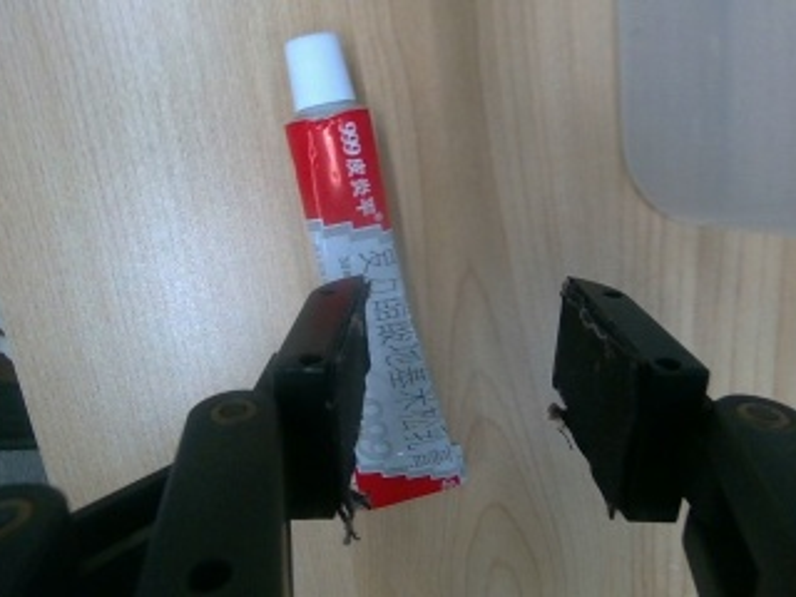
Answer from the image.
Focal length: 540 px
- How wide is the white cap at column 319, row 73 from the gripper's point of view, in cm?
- 1.4 cm
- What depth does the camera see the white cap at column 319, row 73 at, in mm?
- 126 mm
